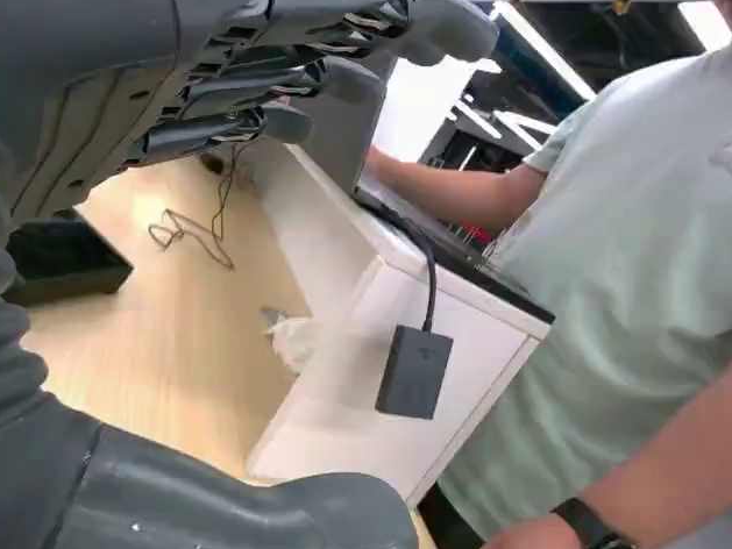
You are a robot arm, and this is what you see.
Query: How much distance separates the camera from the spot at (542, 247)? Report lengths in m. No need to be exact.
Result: 0.61m.
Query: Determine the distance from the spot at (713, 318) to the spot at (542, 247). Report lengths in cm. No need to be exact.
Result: 19cm.
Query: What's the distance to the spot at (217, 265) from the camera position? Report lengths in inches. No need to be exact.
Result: 32in.
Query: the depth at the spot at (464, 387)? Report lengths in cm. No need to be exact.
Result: 48cm.
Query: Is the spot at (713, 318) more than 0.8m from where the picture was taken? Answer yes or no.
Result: No.
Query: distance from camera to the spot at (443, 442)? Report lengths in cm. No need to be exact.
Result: 50cm.
